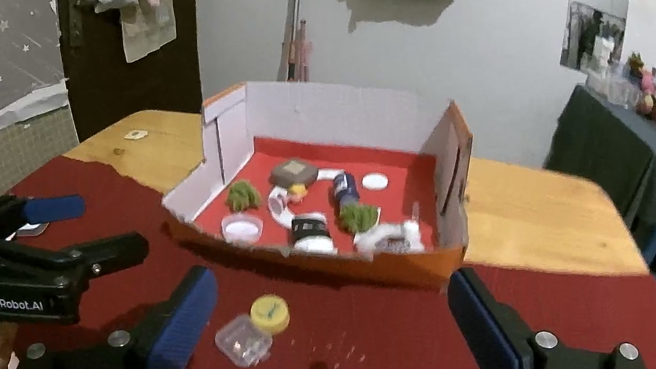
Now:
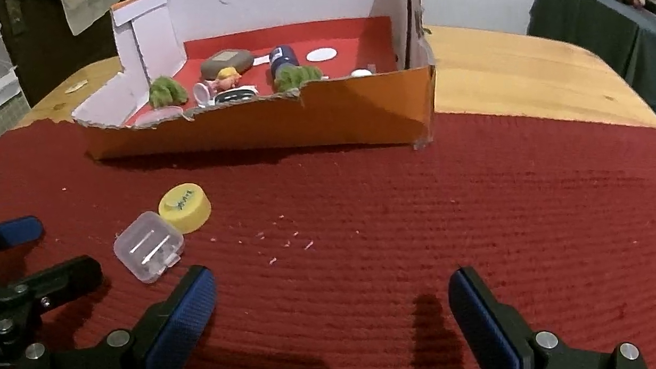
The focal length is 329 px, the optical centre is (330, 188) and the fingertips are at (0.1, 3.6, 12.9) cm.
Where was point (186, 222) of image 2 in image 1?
[273, 327]
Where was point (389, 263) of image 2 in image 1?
out of view
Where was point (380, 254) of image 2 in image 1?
out of view
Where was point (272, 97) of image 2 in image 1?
[349, 256]
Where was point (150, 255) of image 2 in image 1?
[248, 350]
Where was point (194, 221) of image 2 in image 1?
[279, 327]
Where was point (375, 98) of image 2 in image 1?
[421, 264]
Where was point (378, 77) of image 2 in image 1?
[427, 254]
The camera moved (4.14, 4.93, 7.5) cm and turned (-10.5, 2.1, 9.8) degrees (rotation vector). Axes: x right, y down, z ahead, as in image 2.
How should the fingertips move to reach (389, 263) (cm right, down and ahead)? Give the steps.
Same point in image 1: out of view, so can't triangulate
Depth by eye ≈ 14.4 cm
Right of the camera ≈ 2.7 cm
Down from the camera ≈ 3.4 cm
Offset = (right, down, depth) - fingertips = (2.7, 3.4, 14.4) - (0.1, 3.6, 12.9) = (2.6, -0.2, 1.5) cm
Between the fingers? maybe
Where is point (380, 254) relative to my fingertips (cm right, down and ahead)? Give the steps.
Same point in image 1: out of view, so can't triangulate
Depth by eye ≈ 14.8 cm
Right of the camera = (x - centre x) · depth / focal length = (380 - 330) · 14.8 / 329 = 2.2 cm
Down from the camera = (y - centre y) · depth / focal length = (254 - 188) · 14.8 / 329 = 3.0 cm
Offset = (right, down, depth) - fingertips = (2.2, 3.0, 14.8) - (0.1, 3.6, 12.9) = (2.1, -0.6, 1.9) cm
Between the fingers? no
